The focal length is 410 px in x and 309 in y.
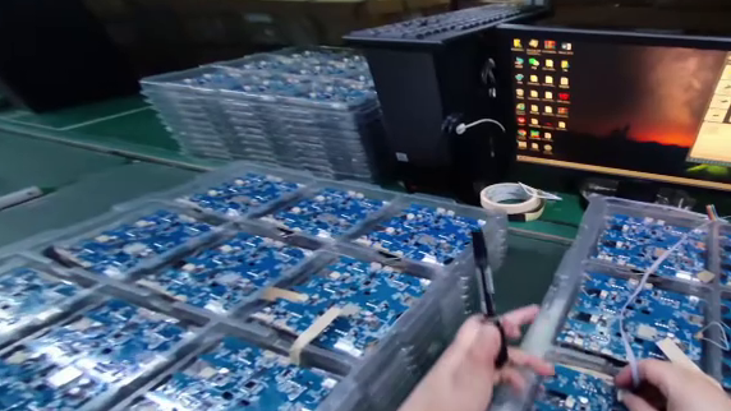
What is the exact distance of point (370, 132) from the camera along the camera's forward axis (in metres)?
0.73

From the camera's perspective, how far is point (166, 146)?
1171 millimetres

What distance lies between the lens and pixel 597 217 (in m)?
0.49

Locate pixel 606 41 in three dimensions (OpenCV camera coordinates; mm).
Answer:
(273, -262, 405)

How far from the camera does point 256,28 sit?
132.6 centimetres

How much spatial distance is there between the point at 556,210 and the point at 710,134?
0.29 m

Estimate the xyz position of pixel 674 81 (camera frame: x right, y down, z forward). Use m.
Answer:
(0.357, -0.198, 0.385)

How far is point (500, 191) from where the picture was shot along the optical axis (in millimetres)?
663

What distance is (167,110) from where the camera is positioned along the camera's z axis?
97.6 cm

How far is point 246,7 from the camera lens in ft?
4.32

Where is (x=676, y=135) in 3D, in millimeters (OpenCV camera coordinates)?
(404, -123, 438)

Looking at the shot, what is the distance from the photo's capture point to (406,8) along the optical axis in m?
1.10

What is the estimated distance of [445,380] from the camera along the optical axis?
0.26 m
